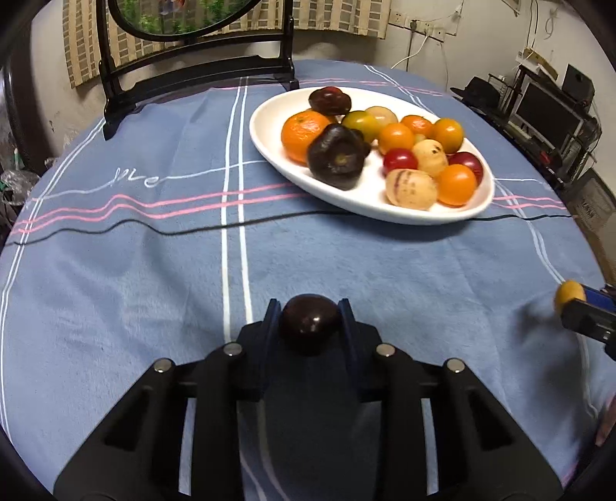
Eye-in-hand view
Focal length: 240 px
Prompt: What's the length of the vector from the tabletop at (x=116, y=288) to the dark plum at (x=310, y=323)? Give it in metres. Roughly is fine. Digits only.
Response: 0.13

Prompt: Does the white plate at (x=270, y=126) lie farther from the camera than the tabletop at (x=116, y=288)?
Response: Yes.

Prompt: What's the length of the vector from the surface at (x=323, y=82) to the white plate at (x=270, y=126)? Give it in metres. Roughly is fine. Digits only.
Response: 0.25

Prompt: Tell me if the dark plum at (x=310, y=323) is nearer to the camera than 0.22 m.
Response: Yes.

Prompt: Farther one, the surface at (x=301, y=265) or the surface at (x=153, y=139)?
Response: surface at (x=153, y=139)

